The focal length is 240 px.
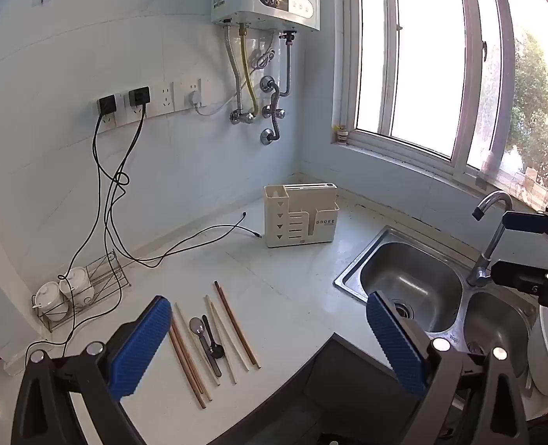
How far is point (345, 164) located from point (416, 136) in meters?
0.33

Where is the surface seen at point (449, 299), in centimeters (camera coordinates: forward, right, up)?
(60.3, 57.5, -24.4)

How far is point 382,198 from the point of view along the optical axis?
0.87 meters

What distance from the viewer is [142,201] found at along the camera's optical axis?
624 millimetres

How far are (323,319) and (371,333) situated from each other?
11.6 centimetres

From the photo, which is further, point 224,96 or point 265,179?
point 265,179

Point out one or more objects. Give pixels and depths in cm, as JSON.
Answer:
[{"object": "empty holder", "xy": [299, 215], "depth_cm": 66.1}, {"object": "counter", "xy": [293, 281], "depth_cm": 60.2}]

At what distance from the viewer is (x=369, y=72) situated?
0.77 m

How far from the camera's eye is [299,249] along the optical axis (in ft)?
2.33

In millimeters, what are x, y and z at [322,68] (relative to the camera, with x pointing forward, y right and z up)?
(799, 194, 611)

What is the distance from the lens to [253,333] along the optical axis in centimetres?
47.6

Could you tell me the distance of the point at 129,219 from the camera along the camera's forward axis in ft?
2.01

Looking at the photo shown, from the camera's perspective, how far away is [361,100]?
2.793ft

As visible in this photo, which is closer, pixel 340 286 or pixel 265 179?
pixel 340 286

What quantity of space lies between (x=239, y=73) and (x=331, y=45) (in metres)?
0.40

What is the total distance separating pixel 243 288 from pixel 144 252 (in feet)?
1.15

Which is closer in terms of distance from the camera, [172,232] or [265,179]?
[172,232]

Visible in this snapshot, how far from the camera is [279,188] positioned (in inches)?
27.04
